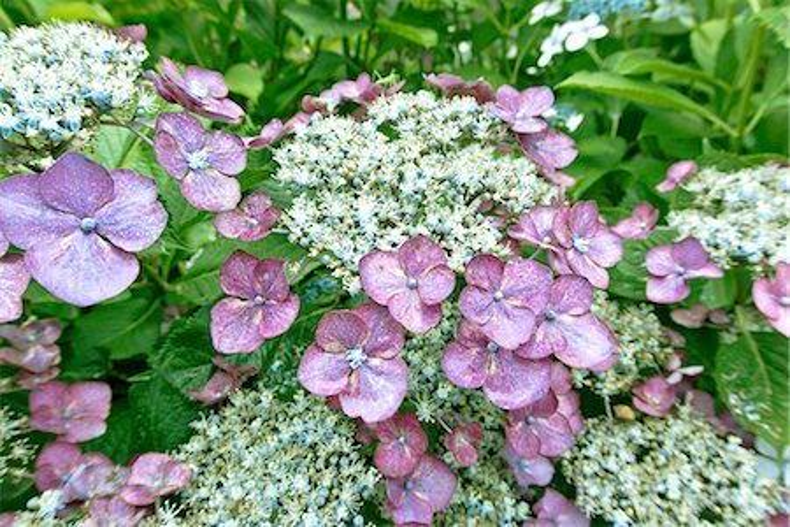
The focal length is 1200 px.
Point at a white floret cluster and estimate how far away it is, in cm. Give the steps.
Position in the image: (404, 180)
Endpoints: (278, 180), (534, 169)
Apparent span = sqrt((534 - 278)**2 + (180 - 169)**2) = 256 px
Actual span ~ 8.2 cm
Depth = focal length * actual span / apparent span = 1200 * 8.2 / 256 = 38.4 cm
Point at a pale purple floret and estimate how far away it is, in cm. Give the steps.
Position in the image: (359, 362)
Endpoints: (339, 311), (380, 420)
Apparent span = sqrt((380 - 339)**2 + (420 - 311)**2) = 116 px
Actual span ~ 3.4 cm
Depth = focal length * actual span / apparent span = 1200 * 3.4 / 116 = 35.2 cm
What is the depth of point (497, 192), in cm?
38.6
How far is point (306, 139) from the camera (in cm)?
39.7
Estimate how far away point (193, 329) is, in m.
0.421
